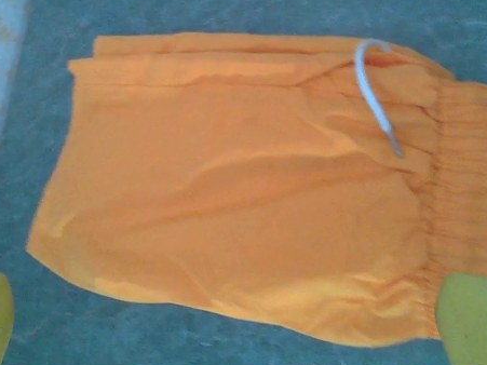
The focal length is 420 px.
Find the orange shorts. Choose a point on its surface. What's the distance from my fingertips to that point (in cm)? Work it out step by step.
Where the fingertips would meet: pixel (225, 293), depth ≈ 9.3 cm
Orange shorts: pixel (230, 180), depth ≈ 37.1 cm
Ahead = object depth − fingertip depth = 37.1 − 9.3 = 27.8 cm
Right of the fingertips ≈ 0.6 cm
Down from the fingertips ≈ 0.5 cm
Distance = √(ahead² + right² + down²) = √(27.8² + 0.6² + 0.5²) = 27.8 cm
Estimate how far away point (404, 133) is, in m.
0.283
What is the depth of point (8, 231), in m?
0.652
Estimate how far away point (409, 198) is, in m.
0.268
